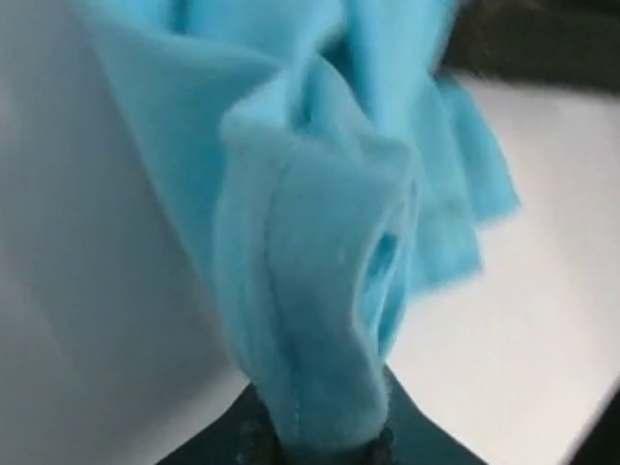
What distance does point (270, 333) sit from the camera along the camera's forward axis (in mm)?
95

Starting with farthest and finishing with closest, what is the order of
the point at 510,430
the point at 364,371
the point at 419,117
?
the point at 510,430
the point at 419,117
the point at 364,371

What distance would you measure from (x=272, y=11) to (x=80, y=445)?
82 millimetres

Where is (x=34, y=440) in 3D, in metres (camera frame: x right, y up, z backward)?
(-0.045, -0.034, -0.116)

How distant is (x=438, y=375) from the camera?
201 millimetres

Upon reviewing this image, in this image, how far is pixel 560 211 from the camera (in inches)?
10.28

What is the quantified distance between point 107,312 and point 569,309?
18.9 cm

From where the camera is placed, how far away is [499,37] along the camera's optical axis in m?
0.18

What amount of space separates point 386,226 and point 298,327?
0.058 feet

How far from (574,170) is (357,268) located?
20.5cm

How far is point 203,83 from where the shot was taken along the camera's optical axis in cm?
11.2

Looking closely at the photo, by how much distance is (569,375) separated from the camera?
25.9cm

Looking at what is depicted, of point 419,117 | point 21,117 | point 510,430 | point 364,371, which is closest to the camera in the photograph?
point 364,371

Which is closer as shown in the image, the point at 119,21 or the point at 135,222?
the point at 119,21

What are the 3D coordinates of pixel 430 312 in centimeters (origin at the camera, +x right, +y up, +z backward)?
(3.4, -2.3, -20.1)

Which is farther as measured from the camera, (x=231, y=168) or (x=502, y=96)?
(x=502, y=96)

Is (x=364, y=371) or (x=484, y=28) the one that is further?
(x=484, y=28)

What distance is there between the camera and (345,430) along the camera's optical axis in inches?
3.95

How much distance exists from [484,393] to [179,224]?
13.5 cm

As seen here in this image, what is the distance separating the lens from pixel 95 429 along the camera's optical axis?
124mm

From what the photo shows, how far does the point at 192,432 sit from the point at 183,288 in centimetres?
2.9

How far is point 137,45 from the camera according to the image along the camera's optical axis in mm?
111

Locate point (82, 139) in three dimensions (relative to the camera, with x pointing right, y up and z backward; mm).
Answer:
(-39, 16, -126)
